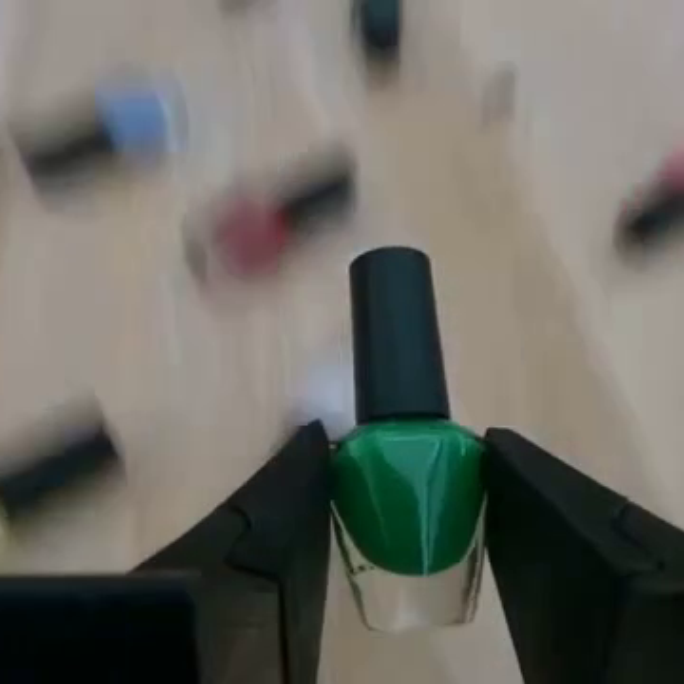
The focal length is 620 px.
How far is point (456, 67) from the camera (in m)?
0.278
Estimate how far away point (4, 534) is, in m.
0.155
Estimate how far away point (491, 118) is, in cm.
25.9
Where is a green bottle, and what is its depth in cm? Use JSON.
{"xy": [407, 458], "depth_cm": 8.8}
